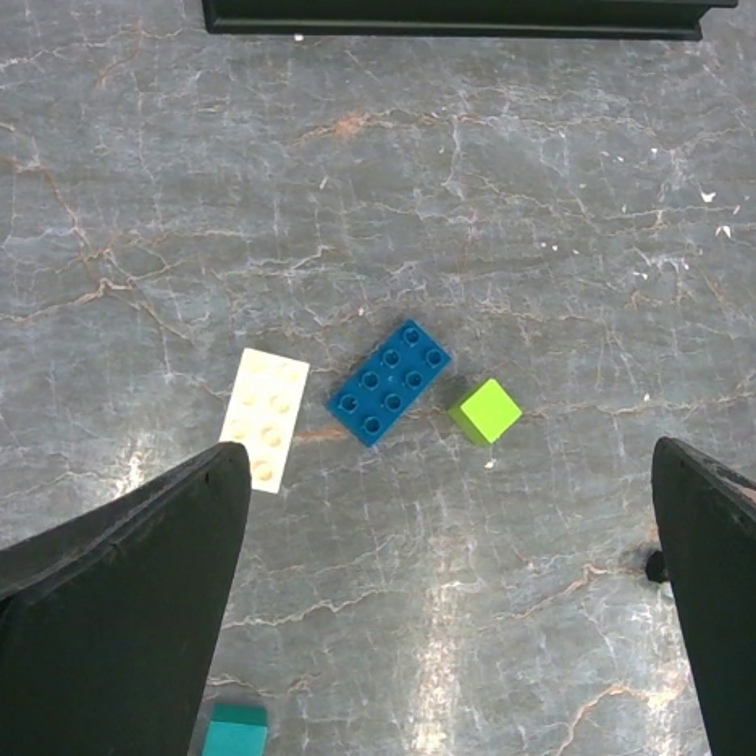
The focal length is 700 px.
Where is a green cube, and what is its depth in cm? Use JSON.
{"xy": [487, 412], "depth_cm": 35.6}
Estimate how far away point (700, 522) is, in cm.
12.0
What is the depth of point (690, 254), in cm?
43.6
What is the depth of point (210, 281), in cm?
34.7
